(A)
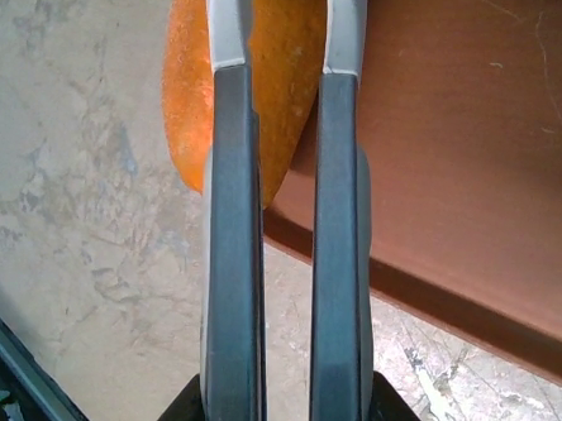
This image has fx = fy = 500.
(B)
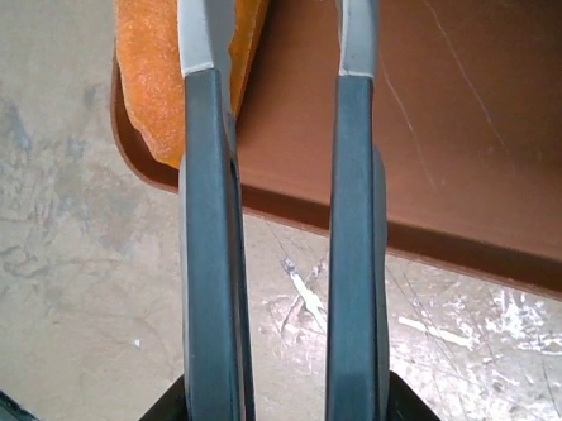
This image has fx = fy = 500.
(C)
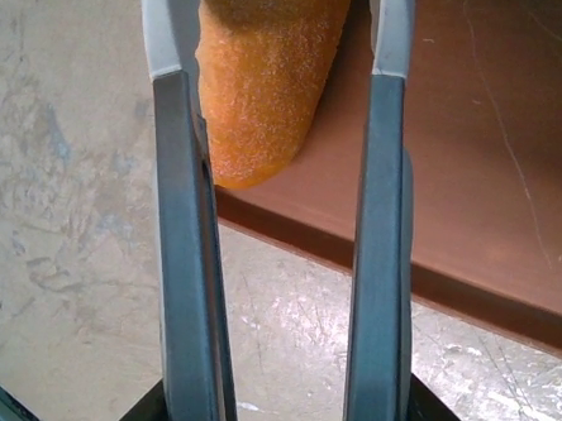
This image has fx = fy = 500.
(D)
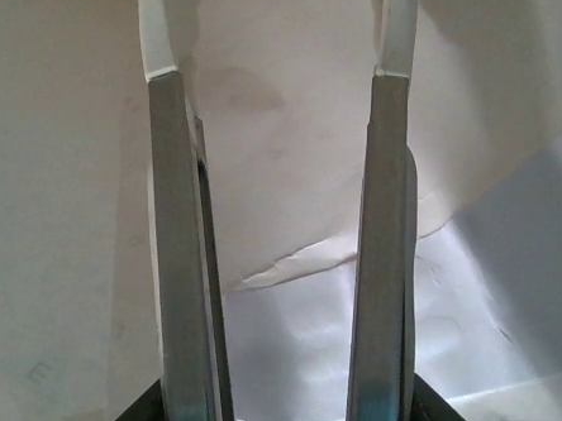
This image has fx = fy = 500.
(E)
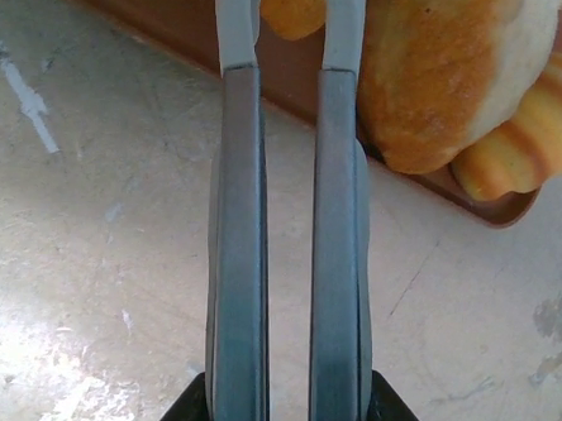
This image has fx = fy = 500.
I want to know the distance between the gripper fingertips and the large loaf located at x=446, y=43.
The straight-line distance between the gripper tips and the large loaf located at x=446, y=43 is 14.5 centimeters.
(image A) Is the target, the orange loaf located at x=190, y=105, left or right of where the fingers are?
Aligning the TCP with the orange loaf located at x=190, y=105 requires a shift to the left.
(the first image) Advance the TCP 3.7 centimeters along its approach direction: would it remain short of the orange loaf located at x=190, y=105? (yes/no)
Yes
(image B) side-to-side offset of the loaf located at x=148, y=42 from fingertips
The sideways correction needed to align the end effector with the loaf located at x=148, y=42 is 4.7 centimeters to the left.
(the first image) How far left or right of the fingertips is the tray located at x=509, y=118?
The left/right gap between the gripper fingers and the tray located at x=509, y=118 measures 6.8 centimeters to the right.
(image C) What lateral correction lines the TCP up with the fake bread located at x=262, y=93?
To line the gripper up with the fake bread located at x=262, y=93, it needs to move 0.8 centimeters to the left.
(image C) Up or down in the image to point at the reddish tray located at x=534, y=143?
For the jaws to point directly at the reddish tray located at x=534, y=143, the camera frame direction is up.
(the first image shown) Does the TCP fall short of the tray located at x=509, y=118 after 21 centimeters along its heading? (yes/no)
No
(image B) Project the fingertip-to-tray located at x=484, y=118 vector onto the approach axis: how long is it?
The approach-axis offset between the TCP and the tray located at x=484, y=118 is 8.9 centimeters.
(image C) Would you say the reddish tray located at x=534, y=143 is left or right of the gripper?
Relative to my fingers, the reddish tray located at x=534, y=143 is on my right.
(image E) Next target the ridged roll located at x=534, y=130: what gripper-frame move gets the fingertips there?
In the end effector's own frame, reaching the ridged roll located at x=534, y=130 takes a move of 11.8 centimeters to the right, 0.5 centimeters up and 16.3 centimeters forward.
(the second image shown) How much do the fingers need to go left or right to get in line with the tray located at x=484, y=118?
To line the gripper up with the tray located at x=484, y=118, it needs to move 6.3 centimeters to the right.
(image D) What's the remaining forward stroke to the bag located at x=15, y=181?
Ignoring sideways offset, the bag located at x=15, y=181 is ahead of the fingertips along the gripper's axis by 20.5 centimeters.
